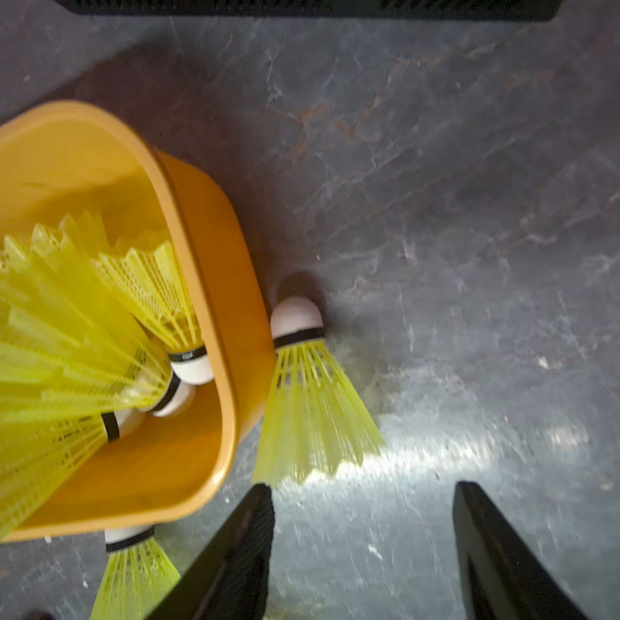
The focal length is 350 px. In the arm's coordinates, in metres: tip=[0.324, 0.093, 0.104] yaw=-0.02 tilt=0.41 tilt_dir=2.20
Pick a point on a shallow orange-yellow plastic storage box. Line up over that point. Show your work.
Shallow orange-yellow plastic storage box: pixel (64, 161)
Where the gripper would land: (409, 383)
Offset right in the picture ≈ -0.157 m
Offset up in the picture ≈ 0.101 m
Picture right, in the arm's axes = (cos(yaw), sin(yaw)) = (cos(-0.02), sin(-0.02)) = (1.000, -0.020)
Picture up, in the arm's axes = (-sin(yaw), cos(yaw)) = (0.020, 1.000)
Move = offset right × picture right + offset up × picture up = -0.157 × (1.000, -0.020) + 0.101 × (0.020, 1.000) = (-0.155, 0.104) m
Target = tip + move = (0.324, 0.093) + (-0.155, 0.104) = (0.169, 0.197) m
Length of the move = √((-0.155)² + 0.104²) = 0.187 m
Lined up before moving (within 0.02 m)? 0.187 ≥ 0.02, so no
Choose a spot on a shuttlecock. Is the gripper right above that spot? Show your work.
Shuttlecock: pixel (321, 431)
Where the gripper would land: (409, 383)
Offset right in the picture ≈ -0.032 m
Offset up in the picture ≈ -0.008 m
Picture right, in the arm's axes = (cos(yaw), sin(yaw)) = (cos(-0.02), sin(-0.02)) = (1.000, -0.020)
Picture up, in the arm's axes = (-sin(yaw), cos(yaw)) = (0.020, 1.000)
Move = offset right × picture right + offset up × picture up = -0.032 × (1.000, -0.020) + (-0.008) × (0.020, 1.000) = (-0.032, -0.007) m
Target = tip + move = (0.324, 0.093) + (-0.032, -0.007) = (0.292, 0.086) m
Length of the move = √((-0.032)² + (-0.007)²) = 0.033 m
Lined up (within 0.02 m)? 0.033 ≥ 0.02, so no
